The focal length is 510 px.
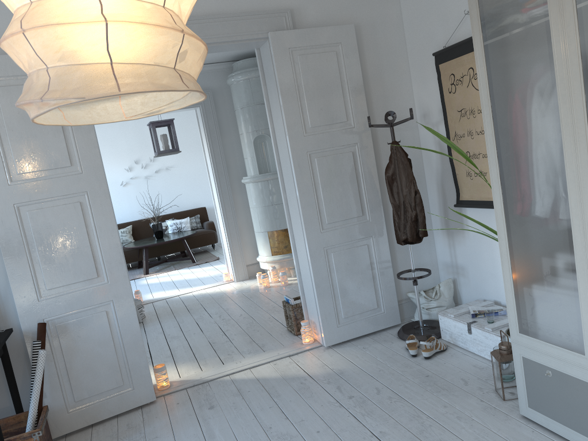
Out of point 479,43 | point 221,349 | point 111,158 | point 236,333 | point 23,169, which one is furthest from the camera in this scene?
point 111,158

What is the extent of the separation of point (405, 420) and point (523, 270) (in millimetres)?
2473

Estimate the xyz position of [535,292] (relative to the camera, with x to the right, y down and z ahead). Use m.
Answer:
(2.10, 0.54, 4.42)

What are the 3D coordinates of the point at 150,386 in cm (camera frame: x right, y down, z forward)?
(-97, 106, 344)

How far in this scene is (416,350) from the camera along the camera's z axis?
3429mm

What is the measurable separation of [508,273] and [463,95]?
1.55 m

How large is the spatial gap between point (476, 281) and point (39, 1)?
360 cm

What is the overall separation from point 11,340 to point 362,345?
2.38 m

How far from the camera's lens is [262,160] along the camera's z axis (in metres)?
6.36

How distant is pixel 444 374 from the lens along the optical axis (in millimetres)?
3125

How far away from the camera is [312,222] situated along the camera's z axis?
148 inches

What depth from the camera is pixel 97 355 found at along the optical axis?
10.7 ft

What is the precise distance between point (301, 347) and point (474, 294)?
1.39 metres

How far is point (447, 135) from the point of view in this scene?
373 centimetres

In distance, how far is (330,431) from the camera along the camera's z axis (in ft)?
8.93

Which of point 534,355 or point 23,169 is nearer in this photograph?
point 534,355

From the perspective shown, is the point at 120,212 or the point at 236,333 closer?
the point at 236,333

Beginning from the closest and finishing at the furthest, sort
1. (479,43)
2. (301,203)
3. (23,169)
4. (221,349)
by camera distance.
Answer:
(479,43) < (23,169) < (301,203) < (221,349)

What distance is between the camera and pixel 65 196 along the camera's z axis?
10.4 feet

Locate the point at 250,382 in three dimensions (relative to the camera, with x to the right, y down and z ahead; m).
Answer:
(-0.30, 1.06, 3.52)

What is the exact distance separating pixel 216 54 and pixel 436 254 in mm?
3549

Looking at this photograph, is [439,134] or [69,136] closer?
[439,134]

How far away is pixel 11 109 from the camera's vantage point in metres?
3.00
